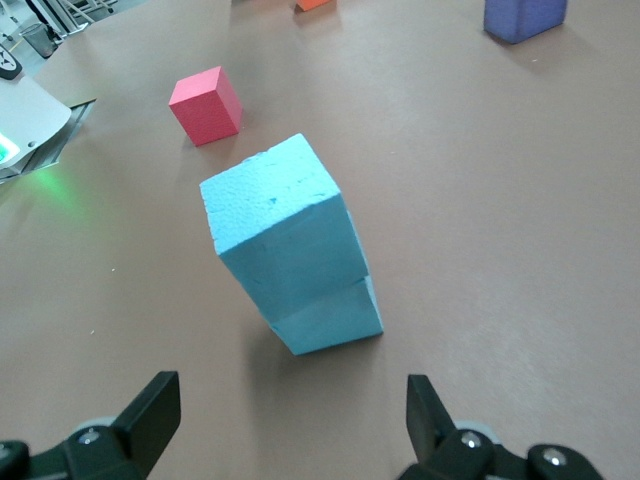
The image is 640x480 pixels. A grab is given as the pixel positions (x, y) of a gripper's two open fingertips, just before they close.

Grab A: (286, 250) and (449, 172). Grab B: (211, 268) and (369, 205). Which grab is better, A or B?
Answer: B

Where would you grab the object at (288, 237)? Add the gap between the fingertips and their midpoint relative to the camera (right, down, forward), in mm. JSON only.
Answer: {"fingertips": [[213, 258], [358, 198]], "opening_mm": 82, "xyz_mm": [-19, -7, 201]}

